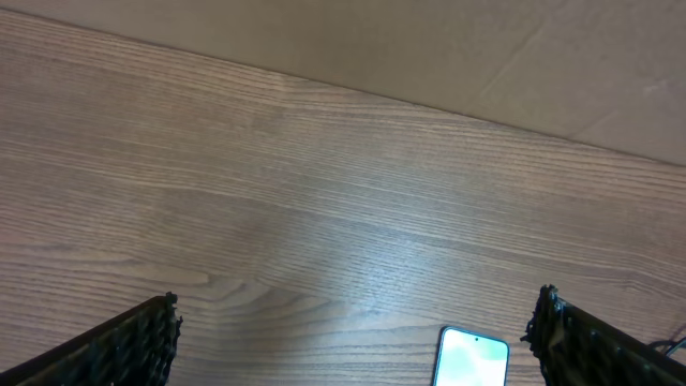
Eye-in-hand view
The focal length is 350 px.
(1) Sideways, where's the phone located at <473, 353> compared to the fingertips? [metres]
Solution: 0.139 right
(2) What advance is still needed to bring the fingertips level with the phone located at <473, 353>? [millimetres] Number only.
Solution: 188
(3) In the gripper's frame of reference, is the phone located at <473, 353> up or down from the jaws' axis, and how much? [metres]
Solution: 0.245 down
